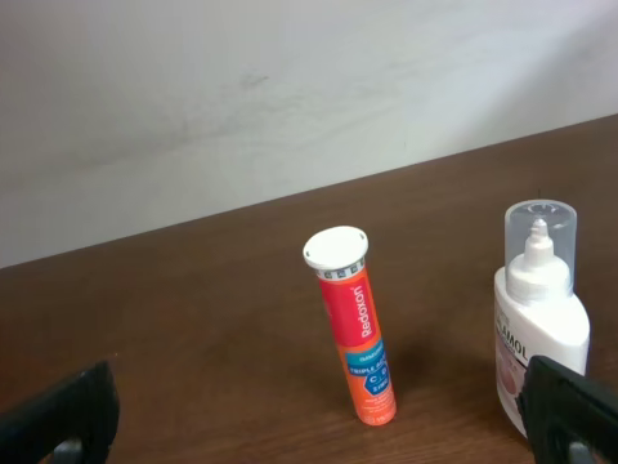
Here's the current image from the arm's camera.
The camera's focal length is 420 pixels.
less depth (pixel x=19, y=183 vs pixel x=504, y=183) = pixel x=504, y=183
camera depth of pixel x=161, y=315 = 45.0 cm
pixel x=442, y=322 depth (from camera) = 33.5 cm
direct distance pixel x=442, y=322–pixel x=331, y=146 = 35.2 cm
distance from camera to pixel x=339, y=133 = 60.6 cm
